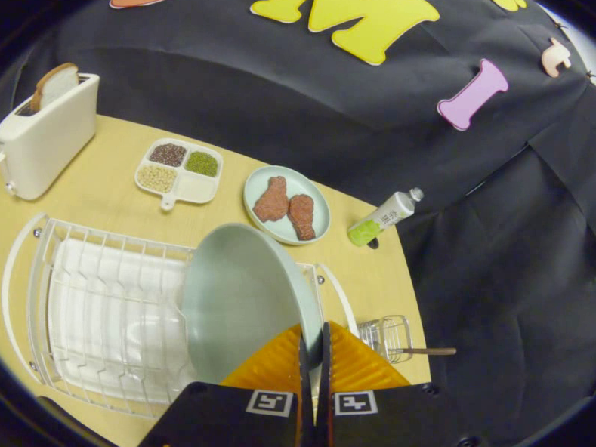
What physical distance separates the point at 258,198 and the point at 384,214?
27.9 cm

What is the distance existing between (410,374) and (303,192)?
587 mm

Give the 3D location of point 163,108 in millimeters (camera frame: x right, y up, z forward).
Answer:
(-356, 342, 489)

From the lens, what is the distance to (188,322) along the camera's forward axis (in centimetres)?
23.5

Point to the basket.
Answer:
(386, 334)

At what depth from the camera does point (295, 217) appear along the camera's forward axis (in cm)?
52.3

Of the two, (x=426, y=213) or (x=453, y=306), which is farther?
(x=426, y=213)

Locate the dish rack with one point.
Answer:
(93,315)

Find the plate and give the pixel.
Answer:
(240, 300)

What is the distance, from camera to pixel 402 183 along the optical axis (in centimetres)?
83.7

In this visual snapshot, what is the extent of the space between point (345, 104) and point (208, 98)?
353mm

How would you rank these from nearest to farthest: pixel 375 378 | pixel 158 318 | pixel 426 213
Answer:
pixel 375 378 → pixel 158 318 → pixel 426 213

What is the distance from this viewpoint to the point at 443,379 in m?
0.68

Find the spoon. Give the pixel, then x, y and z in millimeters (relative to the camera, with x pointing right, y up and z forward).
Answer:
(426, 350), at (227, -265, 337)

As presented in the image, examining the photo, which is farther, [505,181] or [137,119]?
[505,181]

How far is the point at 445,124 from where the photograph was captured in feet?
1.97

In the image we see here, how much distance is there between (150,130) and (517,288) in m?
1.28

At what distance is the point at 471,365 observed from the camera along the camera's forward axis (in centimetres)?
60.7

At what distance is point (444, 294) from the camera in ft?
2.79

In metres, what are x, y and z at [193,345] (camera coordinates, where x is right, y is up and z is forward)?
(-0.120, -0.153, 0.220)

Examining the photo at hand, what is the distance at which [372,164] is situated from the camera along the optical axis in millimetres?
751
